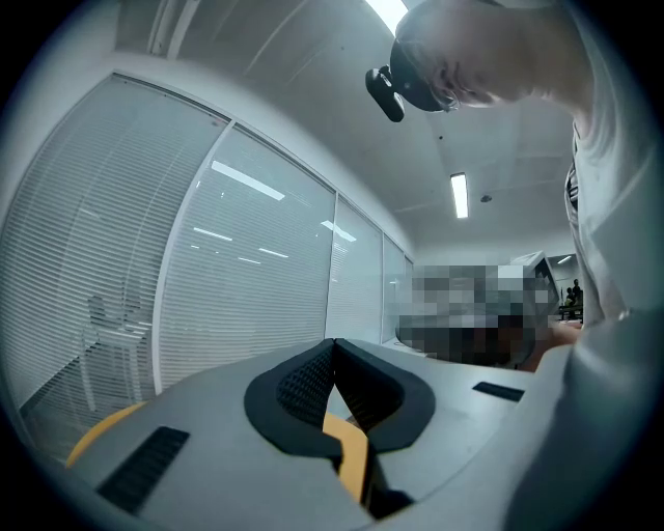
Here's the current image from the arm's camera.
> In terms of distance to the camera, which is greater: point (386, 178) or point (261, 164)?
[A] point (386, 178) [B] point (261, 164)
[A]
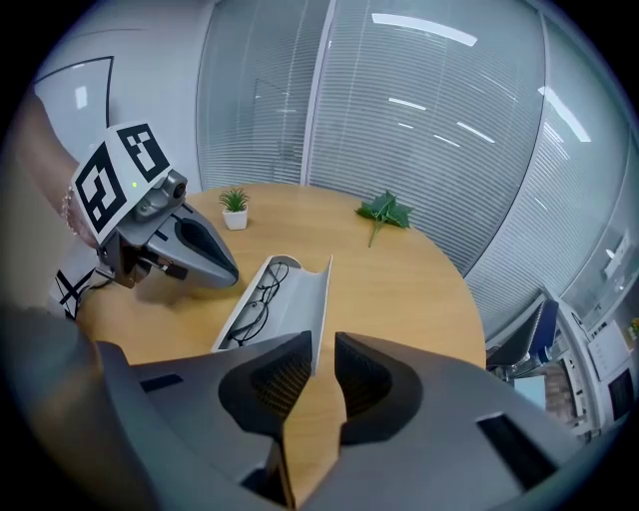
> In terms of distance to the camera, which is greater: point (366, 359) or point (322, 235)?
[A] point (322, 235) [B] point (366, 359)
[A]
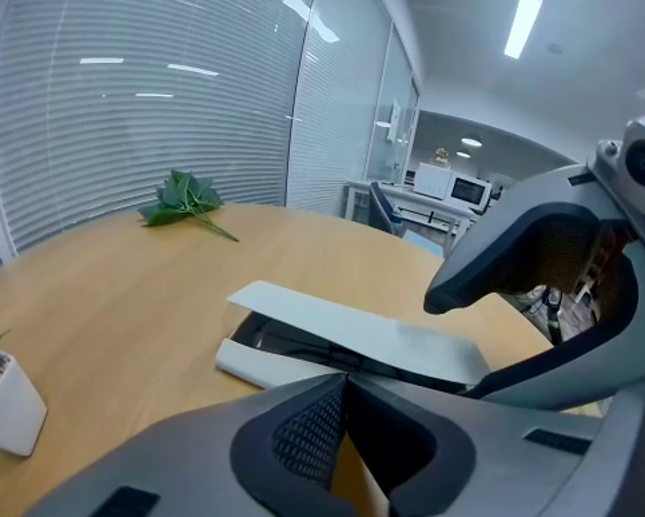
> In terms of distance to the camera, which is greater: point (342, 156) or point (245, 202)?
[A] point (342, 156) [B] point (245, 202)
[A]
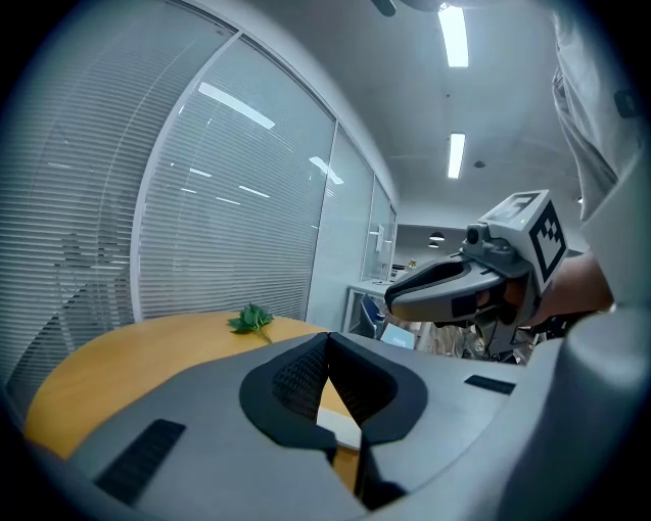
> In terms of distance to the camera, which is greater: point (455, 233) or point (355, 127)?
[A] point (455, 233) [B] point (355, 127)
[A]
